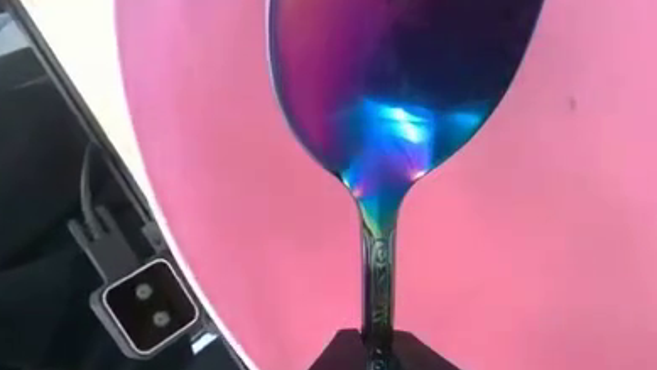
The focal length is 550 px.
Input: pointing at the iridescent blue spoon near 399,27: required horizontal and vertical move
Report lengths in metres. Tell me briefly.
Output: Move 0.001 m right and 0.060 m up.
Input: What's the z-distance of the iridescent blue spoon near 399,27 from the camera? Report lengths in metres. Tell me briefly.
Output: Looks like 0.085 m.
